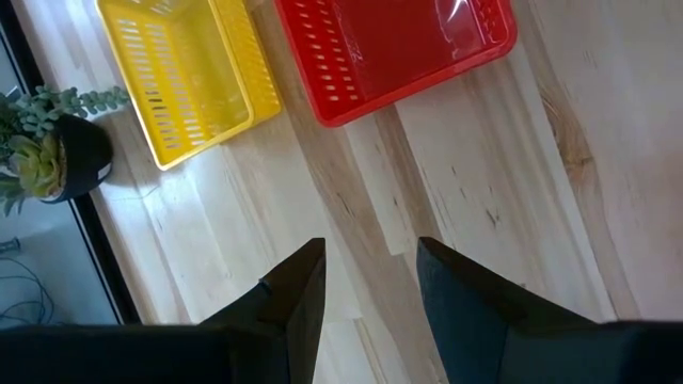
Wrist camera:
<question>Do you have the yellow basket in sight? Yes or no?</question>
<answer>yes</answer>
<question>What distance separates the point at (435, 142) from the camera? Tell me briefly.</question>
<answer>Somewhere near 24.8 cm.</answer>
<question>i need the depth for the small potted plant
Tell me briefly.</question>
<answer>Approximately 33.8 cm.</answer>
